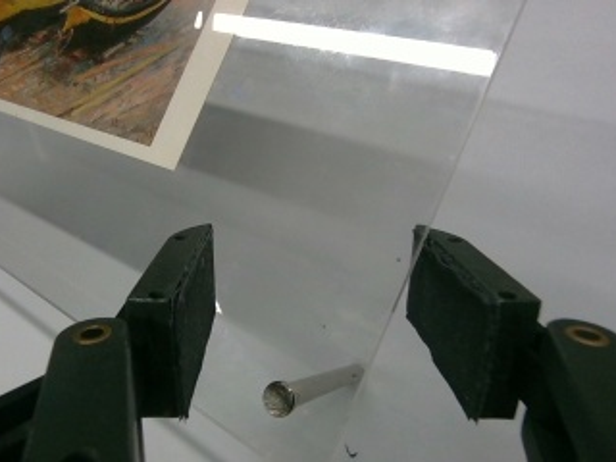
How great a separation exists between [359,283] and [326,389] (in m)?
0.047

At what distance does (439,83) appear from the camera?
0.245 meters

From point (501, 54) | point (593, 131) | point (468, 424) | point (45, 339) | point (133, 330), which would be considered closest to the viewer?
point (133, 330)

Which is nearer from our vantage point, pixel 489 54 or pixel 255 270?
pixel 255 270

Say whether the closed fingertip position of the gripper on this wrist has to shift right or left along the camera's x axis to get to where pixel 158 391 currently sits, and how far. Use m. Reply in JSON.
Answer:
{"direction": "left", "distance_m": 0.027}

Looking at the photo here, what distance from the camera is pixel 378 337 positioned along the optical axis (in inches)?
6.42

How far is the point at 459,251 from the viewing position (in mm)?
91

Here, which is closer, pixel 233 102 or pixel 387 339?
pixel 387 339

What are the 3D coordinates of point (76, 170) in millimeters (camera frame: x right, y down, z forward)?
(-139, -36, 241)

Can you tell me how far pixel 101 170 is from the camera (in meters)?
0.239

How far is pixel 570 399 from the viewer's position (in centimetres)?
5.9

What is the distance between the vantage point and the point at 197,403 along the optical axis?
0.509ft

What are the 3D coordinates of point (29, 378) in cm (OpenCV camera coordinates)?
(-11.7, 6.2, 16.7)

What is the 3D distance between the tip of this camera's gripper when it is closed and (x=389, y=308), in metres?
0.069

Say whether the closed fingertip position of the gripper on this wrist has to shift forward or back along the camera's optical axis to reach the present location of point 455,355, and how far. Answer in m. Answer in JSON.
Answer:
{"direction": "back", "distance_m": 0.029}

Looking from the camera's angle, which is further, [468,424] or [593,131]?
[593,131]

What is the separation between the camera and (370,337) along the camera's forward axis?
0.163m

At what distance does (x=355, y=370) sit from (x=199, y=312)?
3.45 inches

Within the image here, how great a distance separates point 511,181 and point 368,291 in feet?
0.284

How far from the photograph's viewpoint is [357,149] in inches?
8.76

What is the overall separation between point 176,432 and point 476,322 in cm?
12.2

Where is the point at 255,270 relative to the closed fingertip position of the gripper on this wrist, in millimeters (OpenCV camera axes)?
(-25, 11, 74)

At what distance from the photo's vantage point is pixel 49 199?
0.754 feet

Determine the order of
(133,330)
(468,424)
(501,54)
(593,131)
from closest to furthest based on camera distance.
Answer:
1. (133,330)
2. (468,424)
3. (593,131)
4. (501,54)

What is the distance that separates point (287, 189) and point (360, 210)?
1.53 inches

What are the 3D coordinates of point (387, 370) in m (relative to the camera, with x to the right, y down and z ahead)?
(0.029, 0.051, 0.156)

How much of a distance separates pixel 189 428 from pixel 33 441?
11.7 cm
